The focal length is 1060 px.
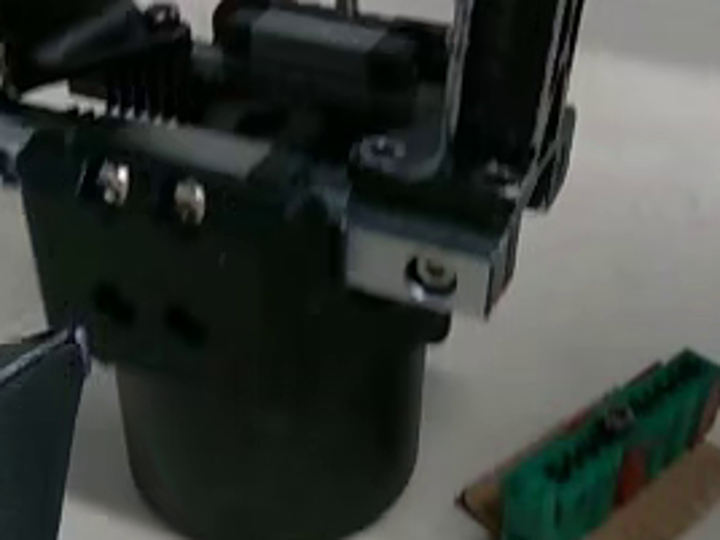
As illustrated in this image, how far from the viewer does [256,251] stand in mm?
121

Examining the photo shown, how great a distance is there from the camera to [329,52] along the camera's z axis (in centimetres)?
15.0

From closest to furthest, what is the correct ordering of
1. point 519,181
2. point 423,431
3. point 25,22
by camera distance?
point 519,181 → point 25,22 → point 423,431

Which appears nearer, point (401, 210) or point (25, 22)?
point (401, 210)

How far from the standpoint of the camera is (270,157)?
0.409 ft

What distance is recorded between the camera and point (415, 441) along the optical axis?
165 millimetres

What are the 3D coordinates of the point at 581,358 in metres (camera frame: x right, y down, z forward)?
(0.042, 0.016, 0.200)

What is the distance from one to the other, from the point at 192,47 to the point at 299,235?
0.164 ft

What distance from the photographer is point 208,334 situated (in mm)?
133

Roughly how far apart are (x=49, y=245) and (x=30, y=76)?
1.04 inches

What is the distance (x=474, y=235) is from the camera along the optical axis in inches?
4.40

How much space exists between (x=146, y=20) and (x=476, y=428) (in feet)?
0.28

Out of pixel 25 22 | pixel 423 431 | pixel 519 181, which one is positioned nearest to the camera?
pixel 519 181

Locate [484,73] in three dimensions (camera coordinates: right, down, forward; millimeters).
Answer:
(12, -20, 108)

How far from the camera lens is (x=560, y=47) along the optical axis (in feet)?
0.35

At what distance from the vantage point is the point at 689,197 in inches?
9.76

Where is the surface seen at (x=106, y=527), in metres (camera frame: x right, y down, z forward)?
(-0.040, 0.040, 0.166)

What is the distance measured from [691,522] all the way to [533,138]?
0.278 feet

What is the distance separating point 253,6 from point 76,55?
29mm

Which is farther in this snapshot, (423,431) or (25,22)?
(423,431)

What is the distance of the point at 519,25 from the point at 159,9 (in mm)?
71

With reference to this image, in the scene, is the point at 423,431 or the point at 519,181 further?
the point at 423,431

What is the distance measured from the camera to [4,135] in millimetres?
141
